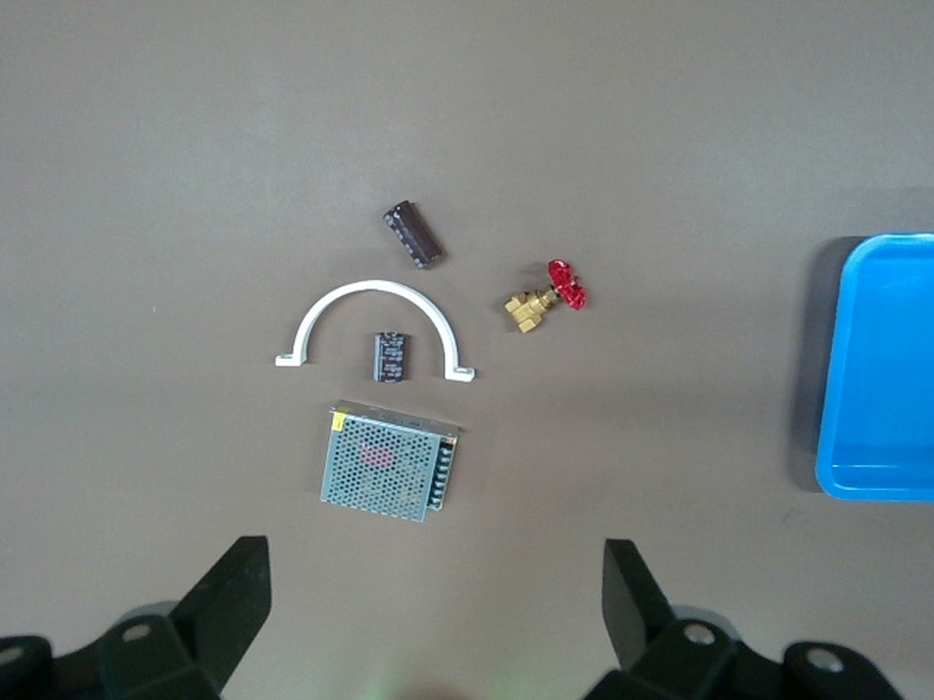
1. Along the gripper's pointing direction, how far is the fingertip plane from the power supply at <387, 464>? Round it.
16 inches
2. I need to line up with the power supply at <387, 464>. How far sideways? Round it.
Left by 3 inches
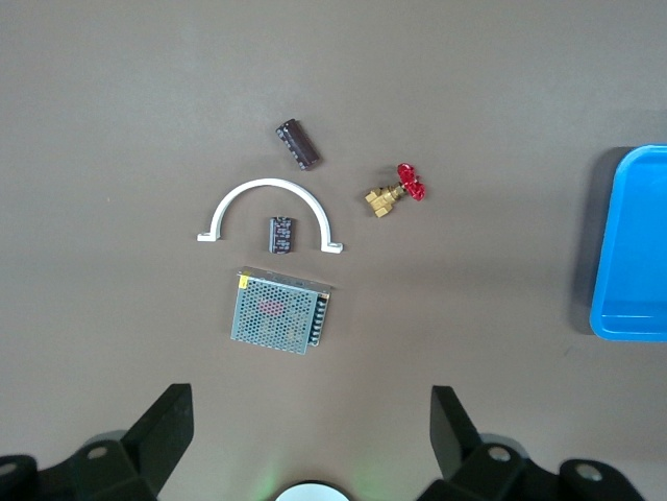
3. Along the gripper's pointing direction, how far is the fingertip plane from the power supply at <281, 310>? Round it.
16 inches
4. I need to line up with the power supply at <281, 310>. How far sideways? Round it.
Left by 3 inches
